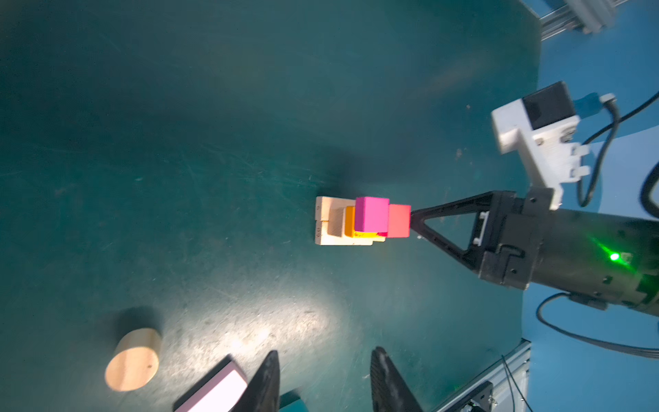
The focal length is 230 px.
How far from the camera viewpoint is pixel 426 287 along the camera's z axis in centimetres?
37.2

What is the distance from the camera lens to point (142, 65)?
0.175 m

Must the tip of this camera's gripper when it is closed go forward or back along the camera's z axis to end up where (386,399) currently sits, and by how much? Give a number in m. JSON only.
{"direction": "back", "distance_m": 0.025}

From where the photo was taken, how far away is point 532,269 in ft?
0.489

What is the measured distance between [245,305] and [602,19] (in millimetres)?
787

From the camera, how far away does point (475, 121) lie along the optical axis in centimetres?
40.4

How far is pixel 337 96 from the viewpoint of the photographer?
26.2cm

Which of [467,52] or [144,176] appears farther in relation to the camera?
[467,52]

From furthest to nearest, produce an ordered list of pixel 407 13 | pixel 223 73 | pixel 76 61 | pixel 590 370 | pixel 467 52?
pixel 590 370, pixel 467 52, pixel 407 13, pixel 223 73, pixel 76 61

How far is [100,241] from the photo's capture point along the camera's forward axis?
17.1 cm

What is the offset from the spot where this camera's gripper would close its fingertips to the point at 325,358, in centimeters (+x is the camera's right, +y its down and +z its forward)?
(0.1, 9.9, 18.9)

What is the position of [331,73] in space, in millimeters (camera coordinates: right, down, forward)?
(7, -158, 256)

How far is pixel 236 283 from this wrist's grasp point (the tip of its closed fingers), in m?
0.154

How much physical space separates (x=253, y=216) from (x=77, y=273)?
130 mm

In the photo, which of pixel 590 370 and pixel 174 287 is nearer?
pixel 174 287

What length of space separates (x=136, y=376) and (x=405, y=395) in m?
0.194

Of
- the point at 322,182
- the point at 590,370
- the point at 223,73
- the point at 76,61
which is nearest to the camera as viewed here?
the point at 76,61

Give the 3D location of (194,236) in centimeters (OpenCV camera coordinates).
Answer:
(-11.4, 0.8, 20.1)

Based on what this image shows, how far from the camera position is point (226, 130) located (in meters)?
0.207

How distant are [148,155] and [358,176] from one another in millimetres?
209

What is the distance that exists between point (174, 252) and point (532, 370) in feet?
2.707

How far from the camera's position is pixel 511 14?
0.433 meters

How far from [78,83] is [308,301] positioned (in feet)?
0.828

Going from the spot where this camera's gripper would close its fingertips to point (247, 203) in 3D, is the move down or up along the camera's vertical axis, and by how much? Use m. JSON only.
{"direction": "up", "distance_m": 0.071}

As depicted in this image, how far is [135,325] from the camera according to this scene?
18.6 cm

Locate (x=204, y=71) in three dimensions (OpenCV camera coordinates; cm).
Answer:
(-10.2, -12.2, 19.5)

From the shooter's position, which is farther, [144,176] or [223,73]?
[223,73]
